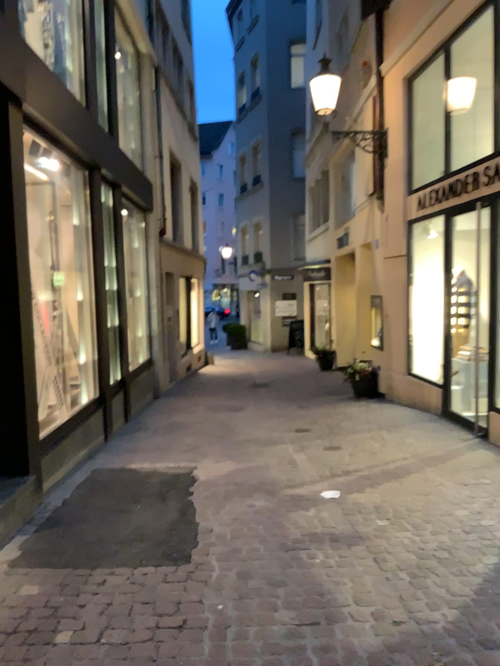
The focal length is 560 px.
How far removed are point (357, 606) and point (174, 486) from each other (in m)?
2.11

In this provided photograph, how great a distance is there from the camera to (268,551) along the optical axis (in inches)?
127

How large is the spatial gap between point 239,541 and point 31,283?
2256 mm

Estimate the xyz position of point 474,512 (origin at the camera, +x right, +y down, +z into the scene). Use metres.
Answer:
(1.53, 1.27, 3.81)

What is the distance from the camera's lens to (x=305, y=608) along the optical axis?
2.61 meters

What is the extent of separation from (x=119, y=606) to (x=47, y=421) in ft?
7.12

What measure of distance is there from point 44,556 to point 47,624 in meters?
0.78

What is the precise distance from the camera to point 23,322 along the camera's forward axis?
3.87 meters

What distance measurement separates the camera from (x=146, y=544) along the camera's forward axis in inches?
133

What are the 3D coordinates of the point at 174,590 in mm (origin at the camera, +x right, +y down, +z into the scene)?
(-370, 1317, 2785)

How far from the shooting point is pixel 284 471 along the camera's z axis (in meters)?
4.82

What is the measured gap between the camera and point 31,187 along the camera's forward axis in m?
4.06

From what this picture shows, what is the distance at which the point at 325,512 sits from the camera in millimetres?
3848

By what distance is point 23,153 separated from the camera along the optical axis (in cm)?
385

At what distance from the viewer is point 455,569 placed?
2971 millimetres

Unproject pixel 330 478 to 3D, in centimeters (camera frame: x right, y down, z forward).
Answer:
(67, 126, 461)
